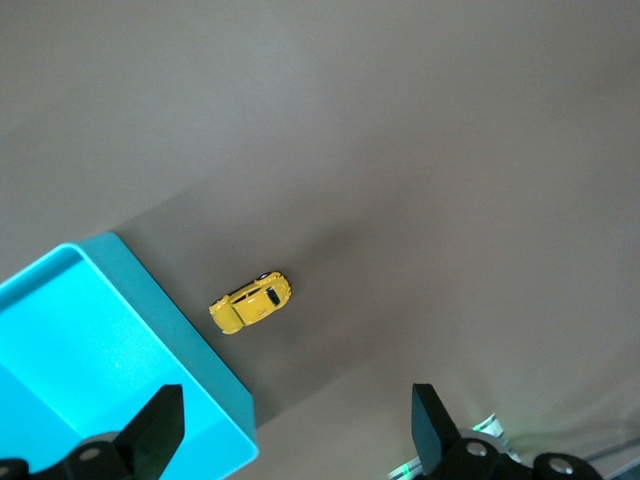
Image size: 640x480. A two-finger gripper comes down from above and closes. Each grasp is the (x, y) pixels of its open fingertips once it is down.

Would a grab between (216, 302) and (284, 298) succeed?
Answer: No

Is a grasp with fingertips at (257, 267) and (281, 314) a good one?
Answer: Yes

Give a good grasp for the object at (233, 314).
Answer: [[227, 278], [273, 322]]

